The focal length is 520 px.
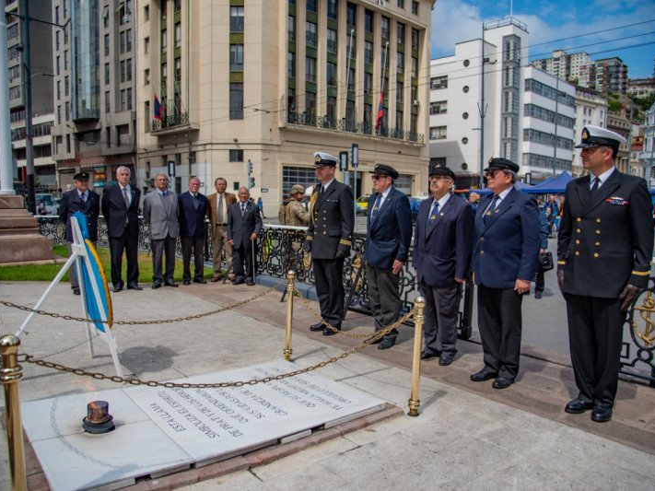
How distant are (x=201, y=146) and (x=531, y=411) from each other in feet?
139

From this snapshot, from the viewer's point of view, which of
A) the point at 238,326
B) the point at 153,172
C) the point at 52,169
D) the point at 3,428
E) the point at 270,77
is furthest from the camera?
the point at 52,169

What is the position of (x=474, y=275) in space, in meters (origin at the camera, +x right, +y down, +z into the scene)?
(1.55, 0.32, 5.47)

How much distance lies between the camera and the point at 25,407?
4320 mm

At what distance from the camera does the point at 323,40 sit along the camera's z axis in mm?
46106

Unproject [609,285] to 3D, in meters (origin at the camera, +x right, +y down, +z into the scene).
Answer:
(2.34, 0.33, 4.29)

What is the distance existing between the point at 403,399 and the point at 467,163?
219ft

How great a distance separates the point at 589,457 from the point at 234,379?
3081 millimetres

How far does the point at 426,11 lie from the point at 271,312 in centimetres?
5531

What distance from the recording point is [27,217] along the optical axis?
1276cm

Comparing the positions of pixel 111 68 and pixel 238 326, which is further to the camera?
pixel 111 68

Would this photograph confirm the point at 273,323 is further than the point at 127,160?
No

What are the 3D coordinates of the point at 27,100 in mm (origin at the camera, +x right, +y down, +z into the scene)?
(-11236, -5412, 19724)

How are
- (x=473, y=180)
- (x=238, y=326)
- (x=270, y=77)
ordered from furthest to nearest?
1. (x=473, y=180)
2. (x=270, y=77)
3. (x=238, y=326)

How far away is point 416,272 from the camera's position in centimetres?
622

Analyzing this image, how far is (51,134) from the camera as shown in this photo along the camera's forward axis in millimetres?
72653

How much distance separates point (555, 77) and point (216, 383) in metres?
85.1

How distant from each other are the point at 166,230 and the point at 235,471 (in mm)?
7432

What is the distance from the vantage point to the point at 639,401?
15.6ft

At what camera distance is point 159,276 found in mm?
10495

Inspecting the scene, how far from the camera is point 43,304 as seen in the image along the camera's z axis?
868cm

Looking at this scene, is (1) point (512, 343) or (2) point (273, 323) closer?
(1) point (512, 343)

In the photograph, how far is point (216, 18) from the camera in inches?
1649
